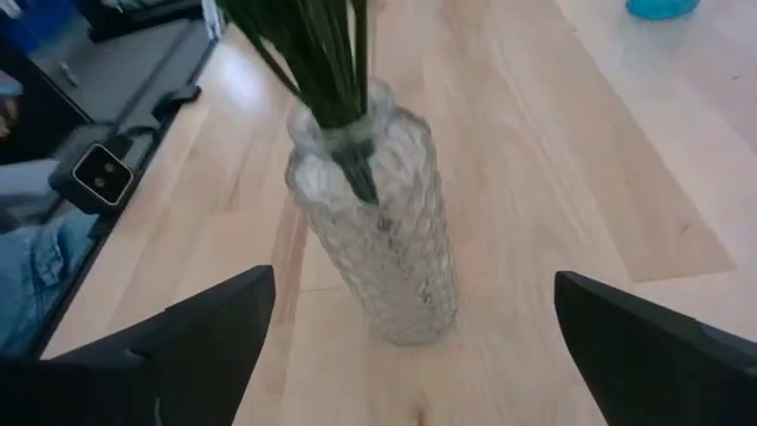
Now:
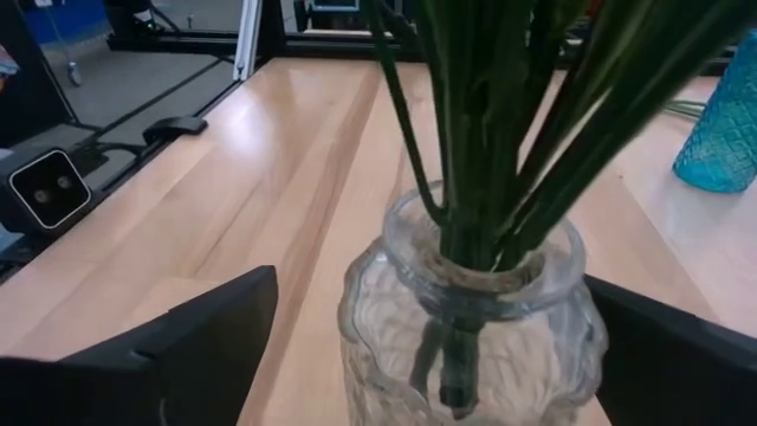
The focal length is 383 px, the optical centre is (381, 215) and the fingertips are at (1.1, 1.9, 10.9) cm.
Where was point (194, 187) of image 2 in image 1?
[206, 145]
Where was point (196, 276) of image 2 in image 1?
[230, 210]
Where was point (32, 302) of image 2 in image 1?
[120, 265]
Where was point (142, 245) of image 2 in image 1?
[183, 199]
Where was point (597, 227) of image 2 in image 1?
[550, 85]
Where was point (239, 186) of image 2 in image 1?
[242, 134]
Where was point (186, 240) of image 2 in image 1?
[214, 187]
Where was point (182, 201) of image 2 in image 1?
[201, 159]
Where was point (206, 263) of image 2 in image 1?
[234, 198]
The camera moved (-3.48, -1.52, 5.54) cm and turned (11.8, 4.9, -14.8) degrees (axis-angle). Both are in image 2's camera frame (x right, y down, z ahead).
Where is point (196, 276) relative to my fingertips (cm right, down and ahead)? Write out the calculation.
In image 1: (230, 210)
Lens distortion: small
Without the rotation = (230, 210) rotated by (-11.8, -4.9, 14.8) degrees = (186, 245)
Disparity in y = 245 - 276 = -31 px
Pixels from centre = 245 - 215 = 30 px
Depth = (focal length · move down - pixels from centre · move ahead) / disparity = (383 · (-1.52) - 30 · 5.54) / (-31) = (-582.16 - 166.2) / (-31) = -748.36 / (-31) = 24.1 cm
Right of the camera = (x - centre x) · depth / focal length = (196 - 381) · 24.1 / 383 = -11.6 cm
Down from the camera = (y - centre y) · depth / focal length = (276 - 215) · 24.1 / 383 = 3.8 cm
Offset = (right, down, depth) - fingertips = (-11.6, 3.8, 24.1) - (1.1, 1.9, 10.9) = (-12.7, 1.9, 13.2) cm
If I closed now, would that point be between the fingertips? no
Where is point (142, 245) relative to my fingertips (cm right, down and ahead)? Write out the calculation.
In image 1: (183, 199)
Lens distortion: small
Without the rotation = (183, 199) rotated by (-11.8, -4.9, 14.8) degrees = (141, 221)
Disparity in y = 221 - 245 = -24 px
Pixels from centre = 221 - 215 = 6 px
Depth = (focal length · move down - pixels from centre · move ahead) / disparity = (383 · (-1.52) - 6 · 5.54) / (-24) = (-582.16 - 33.24) / (-24) = -615.4 / (-24) = 25.6 cm
Right of the camera ≈ -16.1 cm
Down from the camera ≈ 2.1 cm
Offset = (right, down, depth) - fingertips = (-16.1, 2.1, 25.6) - (1.1, 1.9, 10.9) = (-17.2, 0.2, 14.7) cm
If I closed now, would that point be between the fingertips? no
